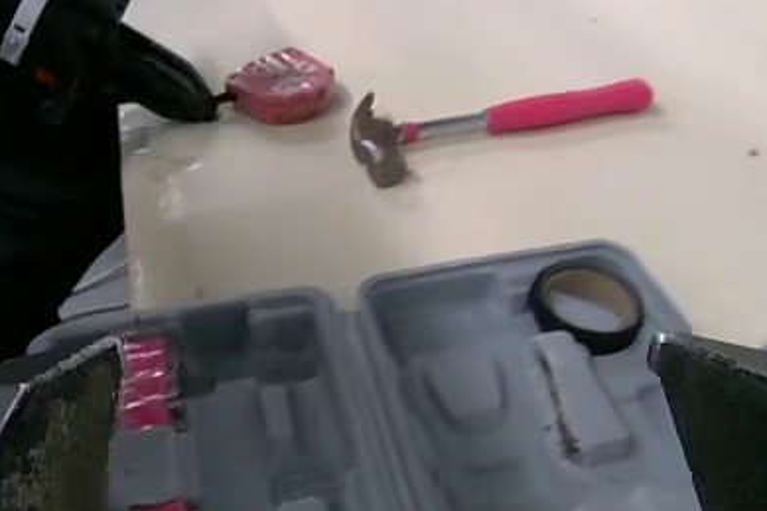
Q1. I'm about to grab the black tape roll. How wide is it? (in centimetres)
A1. ~4 centimeters.

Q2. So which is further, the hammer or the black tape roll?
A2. The hammer.

